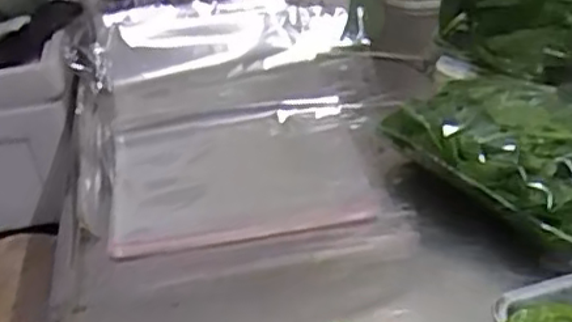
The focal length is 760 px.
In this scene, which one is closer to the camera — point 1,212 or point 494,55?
point 494,55

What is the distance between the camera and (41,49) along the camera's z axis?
985 mm

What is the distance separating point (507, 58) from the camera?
0.807 metres

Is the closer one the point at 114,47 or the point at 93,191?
the point at 93,191

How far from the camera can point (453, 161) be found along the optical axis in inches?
26.79

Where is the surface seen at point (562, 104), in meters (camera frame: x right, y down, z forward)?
(0.256, -0.053, 0.694)

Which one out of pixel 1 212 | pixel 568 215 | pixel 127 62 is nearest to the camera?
pixel 568 215

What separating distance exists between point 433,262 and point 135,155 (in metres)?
0.350

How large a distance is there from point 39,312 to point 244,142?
1.123 feet

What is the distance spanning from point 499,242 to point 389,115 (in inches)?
6.96

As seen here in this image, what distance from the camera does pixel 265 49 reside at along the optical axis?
0.971m

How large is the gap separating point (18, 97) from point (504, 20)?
576 mm

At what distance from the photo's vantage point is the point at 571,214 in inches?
23.48

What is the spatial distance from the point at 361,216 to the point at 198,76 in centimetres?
29.7

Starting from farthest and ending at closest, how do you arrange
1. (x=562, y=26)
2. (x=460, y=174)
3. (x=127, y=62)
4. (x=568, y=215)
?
(x=127, y=62) > (x=562, y=26) > (x=460, y=174) > (x=568, y=215)

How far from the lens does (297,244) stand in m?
0.690

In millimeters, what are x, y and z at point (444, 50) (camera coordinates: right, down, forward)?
(185, -129, 877)

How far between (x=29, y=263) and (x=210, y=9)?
1.292 feet

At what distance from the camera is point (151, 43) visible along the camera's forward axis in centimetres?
95.3

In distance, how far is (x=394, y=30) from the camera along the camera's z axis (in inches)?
44.77

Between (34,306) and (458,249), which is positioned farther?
(34,306)

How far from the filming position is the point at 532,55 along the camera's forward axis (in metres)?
0.785

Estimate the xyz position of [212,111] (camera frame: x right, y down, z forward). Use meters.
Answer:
(-0.082, -0.055, 0.848)
